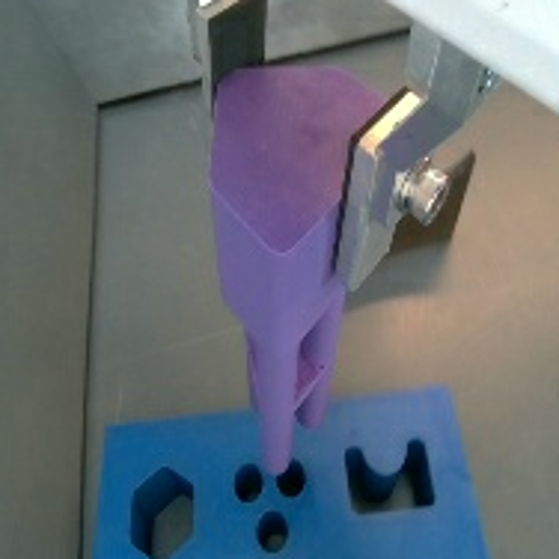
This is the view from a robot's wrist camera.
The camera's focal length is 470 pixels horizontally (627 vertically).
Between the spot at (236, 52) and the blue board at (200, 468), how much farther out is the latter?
6.0 inches
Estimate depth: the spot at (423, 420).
11.8 inches
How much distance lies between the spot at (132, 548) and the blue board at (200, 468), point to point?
2.1 inches
